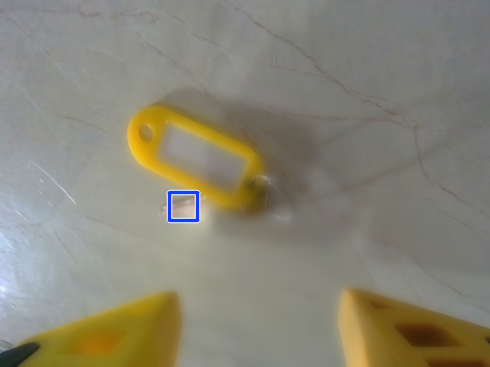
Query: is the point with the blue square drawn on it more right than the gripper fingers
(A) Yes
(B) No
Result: (B)
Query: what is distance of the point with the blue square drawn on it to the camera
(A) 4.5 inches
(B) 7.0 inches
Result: (A)
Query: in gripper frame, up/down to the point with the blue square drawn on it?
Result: Up 0.6 inches
